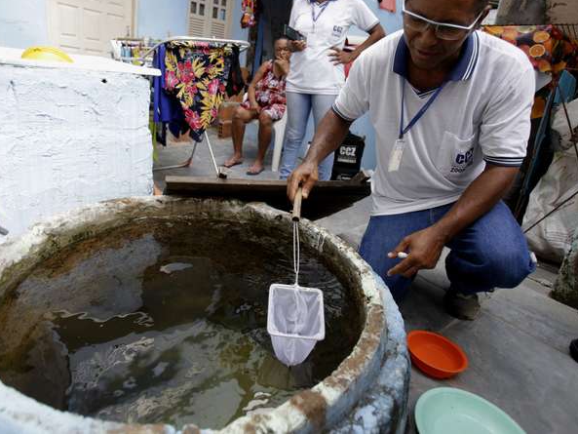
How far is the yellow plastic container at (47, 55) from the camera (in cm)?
191.5
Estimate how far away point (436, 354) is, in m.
1.76
